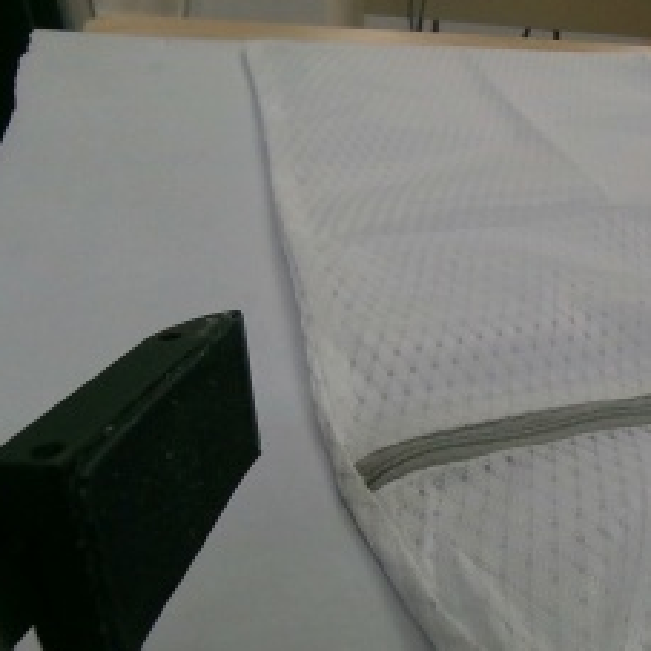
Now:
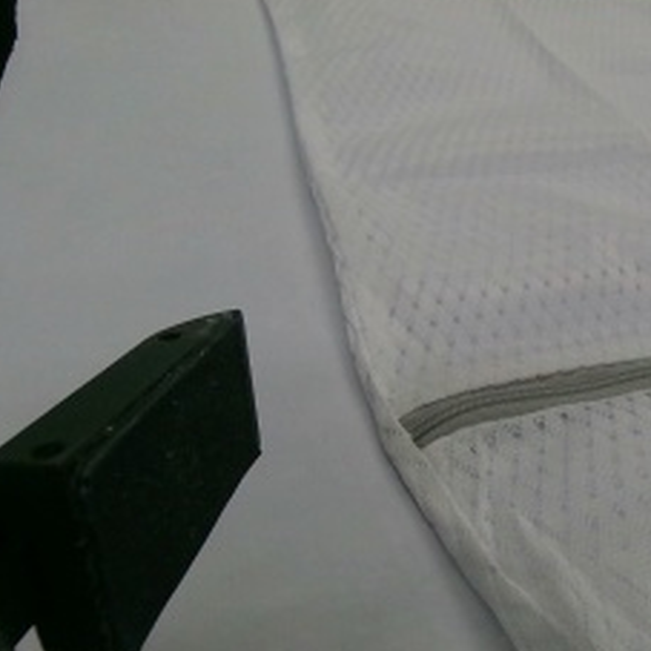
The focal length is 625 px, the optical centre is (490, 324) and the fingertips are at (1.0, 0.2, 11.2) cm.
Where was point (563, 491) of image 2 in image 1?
[503, 530]
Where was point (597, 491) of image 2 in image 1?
[535, 530]
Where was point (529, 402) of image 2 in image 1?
[476, 447]
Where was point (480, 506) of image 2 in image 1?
[425, 545]
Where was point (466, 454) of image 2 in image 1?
[415, 496]
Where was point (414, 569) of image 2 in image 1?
[362, 605]
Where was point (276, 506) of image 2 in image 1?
[236, 549]
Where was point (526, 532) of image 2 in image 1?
[466, 569]
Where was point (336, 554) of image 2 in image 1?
[290, 593]
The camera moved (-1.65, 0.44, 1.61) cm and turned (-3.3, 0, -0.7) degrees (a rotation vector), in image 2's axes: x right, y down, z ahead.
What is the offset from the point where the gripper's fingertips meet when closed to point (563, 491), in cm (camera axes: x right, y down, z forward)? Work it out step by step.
In image 1: (503, 530)
Lens distortion: small
Corrected for the turn = (503, 530) rotated by (3.3, 0, 0.7) degrees = (501, 491)
Shift in x = 501 - 563 = -62 px
Pixels from centre = 501 - 490 = 11 px
Depth = (focal length × move right - pixels from centre × move ahead) / shift = (625 × (-1.65) - 11 × 1.61) / (-62) = (-1031.25 - 17.71) / (-62) = -1048.96 / (-62) = 16.9 cm
Right of the camera = (x - centre x) × depth / focal length = (563 - 490) × 16.9 / 625 = 2.0 cm
Down from the camera = (y - centre y) × depth / focal length = (491 - 324) × 16.9 / 625 = 4.5 cm
Offset = (right, down, depth) - fingertips = (2.0, 4.5, 16.9) - (1.0, 0.2, 11.2) = (1.0, 4.3, 5.7) cm
Between the fingers? no
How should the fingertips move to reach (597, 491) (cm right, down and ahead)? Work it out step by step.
In image 1: (535, 530)
Lens distortion: small
Corrected for the turn = (535, 530) rotated by (3.3, 0, 0.7) degrees = (532, 491)
Shift in x = 532 - 597 = -65 px
Pixels from centre = 532 - 490 = 42 px
Depth = (focal length × move right - pixels from centre × move ahead) / shift = (625 × (-1.65) - 42 × 1.61) / (-65) = (-1031.25 - 67.62) / (-65) = -1098.87 / (-65) = 16.9 cm
Right of the camera = (x - centre x) × depth / focal length = (597 - 490) × 16.9 / 625 = 2.9 cm
Down from the camera = (y - centre y) × depth / focal length = (491 - 324) × 16.9 / 625 = 4.5 cm
Offset = (right, down, depth) - fingertips = (2.9, 4.5, 16.9) - (1.0, 0.2, 11.2) = (1.9, 4.3, 5.7) cm
Between the fingers? no
